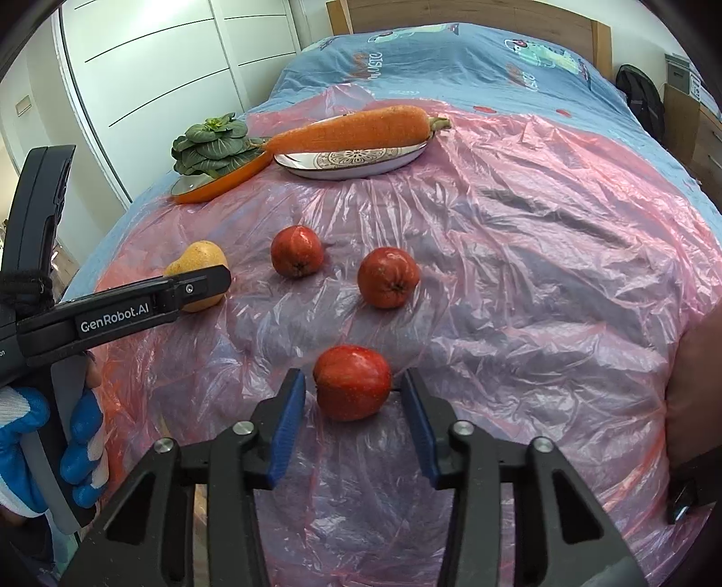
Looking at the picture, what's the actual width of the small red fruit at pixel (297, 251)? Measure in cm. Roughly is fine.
3 centimetres.

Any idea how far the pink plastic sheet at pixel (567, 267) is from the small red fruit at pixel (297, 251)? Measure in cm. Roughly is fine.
16 centimetres.

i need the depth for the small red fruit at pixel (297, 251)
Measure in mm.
164 millimetres.

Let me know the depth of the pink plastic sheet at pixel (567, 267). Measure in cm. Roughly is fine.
13 centimetres.

